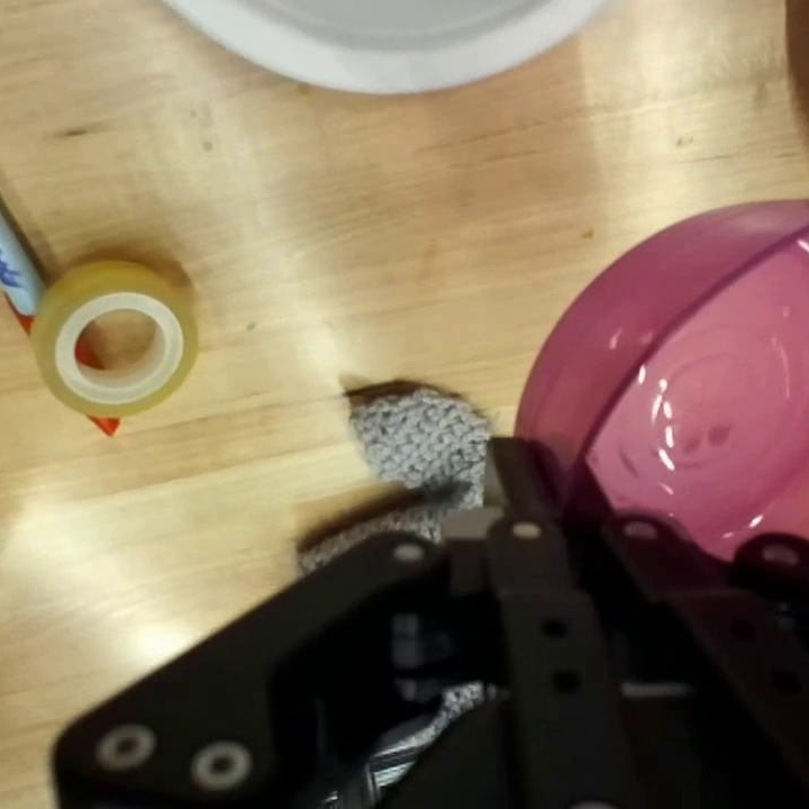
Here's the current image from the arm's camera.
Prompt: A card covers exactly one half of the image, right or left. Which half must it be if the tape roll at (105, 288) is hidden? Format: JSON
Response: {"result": "left"}

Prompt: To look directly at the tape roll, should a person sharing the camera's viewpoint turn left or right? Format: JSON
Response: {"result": "left"}

